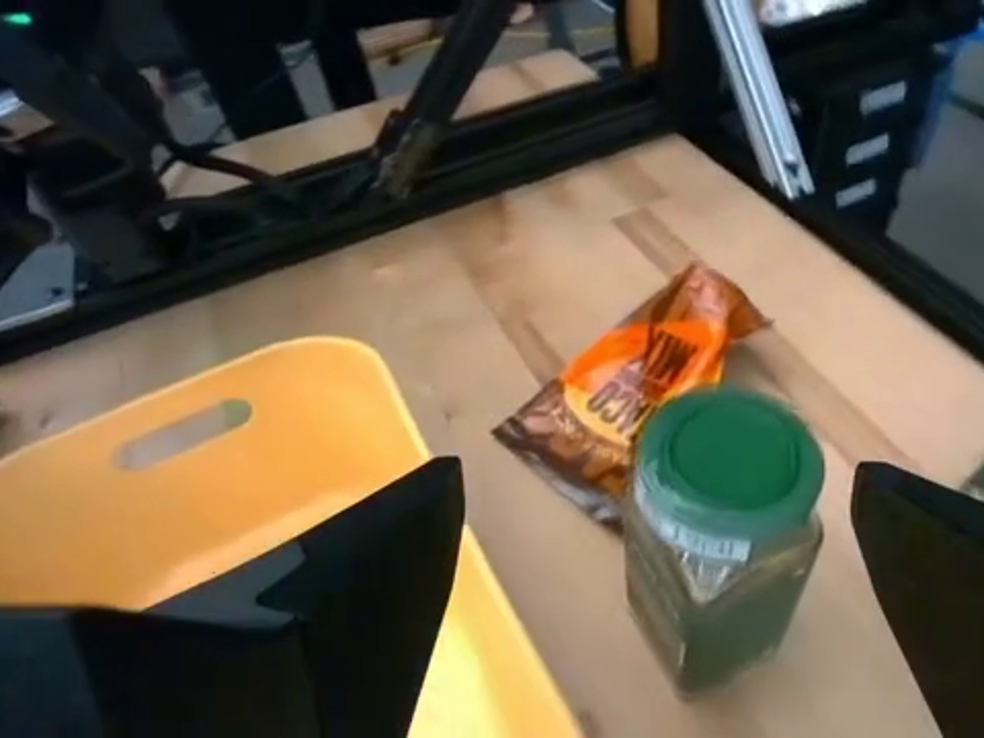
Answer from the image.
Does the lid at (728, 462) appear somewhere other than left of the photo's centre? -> yes
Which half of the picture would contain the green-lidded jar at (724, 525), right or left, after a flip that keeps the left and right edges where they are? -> right
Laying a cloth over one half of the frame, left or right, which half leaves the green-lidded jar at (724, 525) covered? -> right
